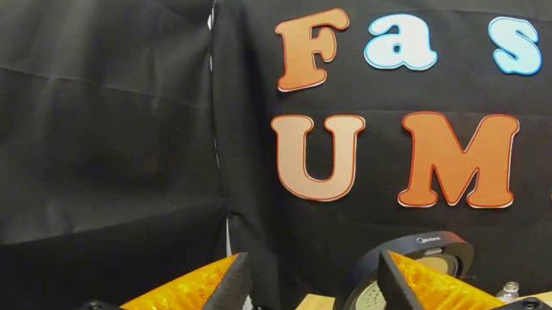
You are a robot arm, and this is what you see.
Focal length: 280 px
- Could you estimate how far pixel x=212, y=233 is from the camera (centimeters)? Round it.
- Approximately 94 centimeters.
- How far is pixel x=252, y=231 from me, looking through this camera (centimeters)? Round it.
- I'd estimate 103 centimeters.
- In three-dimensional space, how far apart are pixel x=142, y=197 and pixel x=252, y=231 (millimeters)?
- That's roughly 481 millimeters.
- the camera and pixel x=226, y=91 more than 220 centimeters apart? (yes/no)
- No
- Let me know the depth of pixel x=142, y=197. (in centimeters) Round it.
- Around 69 centimeters.
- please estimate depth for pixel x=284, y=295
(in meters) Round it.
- Approximately 1.06 meters.
